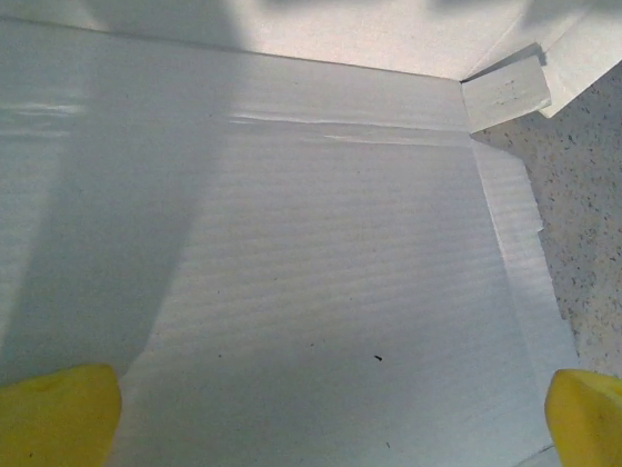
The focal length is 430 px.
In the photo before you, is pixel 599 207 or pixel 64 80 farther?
pixel 599 207

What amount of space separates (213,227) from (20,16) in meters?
0.073

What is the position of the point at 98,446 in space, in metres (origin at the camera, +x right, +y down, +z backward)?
(-0.043, 0.043, -0.089)

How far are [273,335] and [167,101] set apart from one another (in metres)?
0.073

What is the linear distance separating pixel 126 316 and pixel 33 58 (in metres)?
0.070

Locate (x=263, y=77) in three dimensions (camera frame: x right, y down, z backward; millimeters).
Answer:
(-16, -52, -144)

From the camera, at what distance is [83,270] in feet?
0.342

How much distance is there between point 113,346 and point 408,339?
90 mm

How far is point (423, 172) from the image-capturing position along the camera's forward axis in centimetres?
16.9

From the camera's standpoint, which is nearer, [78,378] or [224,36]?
[78,378]

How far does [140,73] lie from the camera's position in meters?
0.124

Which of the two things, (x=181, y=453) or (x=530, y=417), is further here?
(x=530, y=417)

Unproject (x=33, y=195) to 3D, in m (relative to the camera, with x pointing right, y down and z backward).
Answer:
(-0.065, -0.009, -0.103)

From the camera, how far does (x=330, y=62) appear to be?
0.524 ft

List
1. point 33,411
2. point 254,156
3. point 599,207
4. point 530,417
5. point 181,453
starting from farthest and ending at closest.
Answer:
point 599,207
point 530,417
point 254,156
point 181,453
point 33,411

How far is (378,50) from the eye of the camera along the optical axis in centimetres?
15.9

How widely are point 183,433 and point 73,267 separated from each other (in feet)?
0.156

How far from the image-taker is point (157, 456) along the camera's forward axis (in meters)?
0.101

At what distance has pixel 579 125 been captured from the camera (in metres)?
0.241

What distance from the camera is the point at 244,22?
0.132 meters

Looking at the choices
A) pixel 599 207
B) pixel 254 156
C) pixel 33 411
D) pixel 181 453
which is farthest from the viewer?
pixel 599 207

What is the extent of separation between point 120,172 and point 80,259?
0.025 meters

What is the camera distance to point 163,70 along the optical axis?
128 mm
